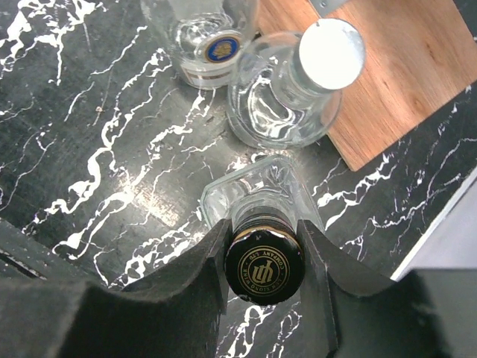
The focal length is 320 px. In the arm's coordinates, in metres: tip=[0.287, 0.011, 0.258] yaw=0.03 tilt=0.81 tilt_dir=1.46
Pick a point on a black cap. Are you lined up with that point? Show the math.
Black cap: pixel (264, 265)
Going straight down, the gripper lands at: (266, 223)
Error right in the picture ≈ -0.005 m
Error up in the picture ≈ -0.008 m
Picture right, in the arm's axes = (cos(yaw), sin(yaw)) = (cos(0.03), sin(0.03)) = (1.000, 0.030)
Picture up, in the arm's axes = (-sin(yaw), cos(yaw)) = (-0.030, 1.000)
Move = error right · picture right + error up · picture up = -0.005 · (1.000, 0.030) + (-0.008) · (-0.030, 1.000) = (-0.005, -0.008) m
Goal = tip + move = (0.287, 0.011) + (-0.005, -0.008) = (0.282, 0.003) m
Length of the move = √((-0.005)² + (-0.008)²) = 0.009 m
Lined up (within 0.02 m)? 0.009 < 0.02, so yes
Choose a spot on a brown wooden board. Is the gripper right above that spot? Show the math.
Brown wooden board: pixel (426, 61)
Going straight down, the gripper lands at: (266, 223)
Error right in the picture ≈ 0.236 m
Error up in the picture ≈ 0.149 m
Picture right, in the arm's axes = (cos(yaw), sin(yaw)) = (cos(0.03), sin(0.03)) = (1.000, 0.030)
Picture up, in the arm's axes = (-sin(yaw), cos(yaw)) = (-0.030, 1.000)
Move = error right · picture right + error up · picture up = 0.236 · (1.000, 0.030) + 0.149 · (-0.030, 1.000) = (0.232, 0.156) m
Goal = tip + move = (0.287, 0.011) + (0.232, 0.156) = (0.519, 0.167) m
Length of the move = √(0.232² + 0.156²) = 0.280 m
Lined up (within 0.02 m)? 0.280 ≥ 0.02, so no
